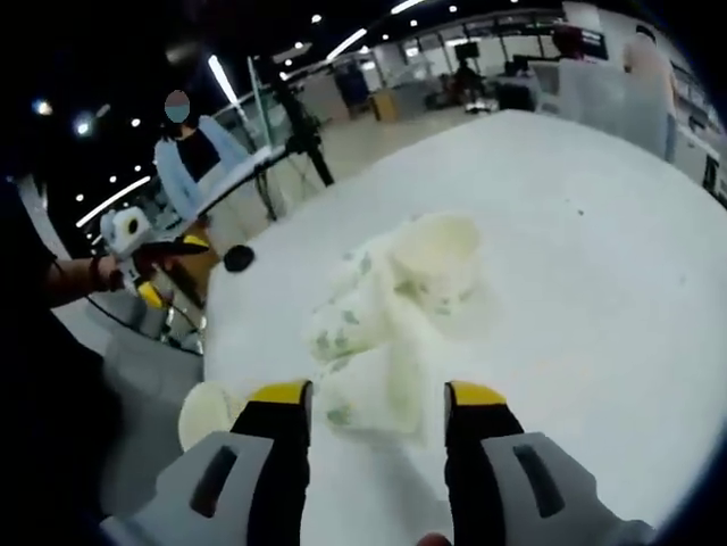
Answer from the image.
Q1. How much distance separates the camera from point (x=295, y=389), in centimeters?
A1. 9.2 centimeters

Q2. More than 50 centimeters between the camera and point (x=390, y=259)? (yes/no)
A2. No

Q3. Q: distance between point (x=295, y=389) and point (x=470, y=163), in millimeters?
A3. 502 millimeters

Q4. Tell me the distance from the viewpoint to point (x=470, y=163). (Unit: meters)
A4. 0.435 meters

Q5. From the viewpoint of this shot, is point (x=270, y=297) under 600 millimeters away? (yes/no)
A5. Yes

